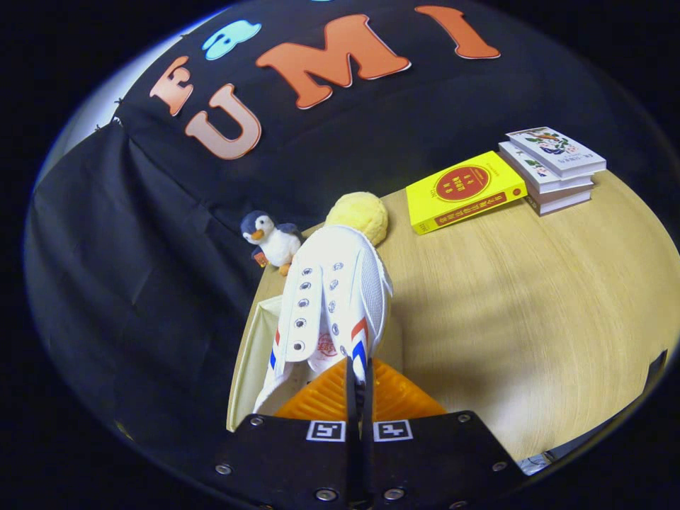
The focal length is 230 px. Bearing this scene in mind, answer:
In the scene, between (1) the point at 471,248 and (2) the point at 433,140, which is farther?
(2) the point at 433,140

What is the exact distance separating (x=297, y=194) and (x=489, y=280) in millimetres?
765

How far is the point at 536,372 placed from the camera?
0.179 m

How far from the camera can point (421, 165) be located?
2.226ft

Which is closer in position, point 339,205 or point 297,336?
point 297,336

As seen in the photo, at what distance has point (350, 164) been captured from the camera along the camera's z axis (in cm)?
73.6

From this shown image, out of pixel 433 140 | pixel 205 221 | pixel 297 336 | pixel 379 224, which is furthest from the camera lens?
pixel 205 221

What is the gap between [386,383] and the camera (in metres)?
0.102

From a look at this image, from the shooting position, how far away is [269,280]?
0.745 metres

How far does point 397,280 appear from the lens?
44.9 cm

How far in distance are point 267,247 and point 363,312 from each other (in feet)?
1.937

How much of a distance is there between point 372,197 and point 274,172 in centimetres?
47.2

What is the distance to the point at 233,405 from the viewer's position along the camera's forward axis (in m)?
0.237

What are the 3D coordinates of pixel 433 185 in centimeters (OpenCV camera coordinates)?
(23.0, -20.1, 52.5)

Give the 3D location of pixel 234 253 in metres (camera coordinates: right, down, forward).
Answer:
(-0.524, -0.010, 1.069)

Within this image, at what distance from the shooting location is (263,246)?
0.682 m

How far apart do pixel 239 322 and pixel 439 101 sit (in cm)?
130.2

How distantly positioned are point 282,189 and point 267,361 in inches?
29.46

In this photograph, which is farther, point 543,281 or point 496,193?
point 496,193

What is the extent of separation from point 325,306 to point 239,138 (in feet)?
2.797

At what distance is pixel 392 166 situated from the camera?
2.318 ft

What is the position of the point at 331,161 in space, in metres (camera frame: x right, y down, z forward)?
(-0.036, -0.369, 0.739)

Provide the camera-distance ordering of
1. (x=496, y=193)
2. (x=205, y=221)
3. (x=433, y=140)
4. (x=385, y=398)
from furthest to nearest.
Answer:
(x=205, y=221) > (x=433, y=140) > (x=496, y=193) > (x=385, y=398)
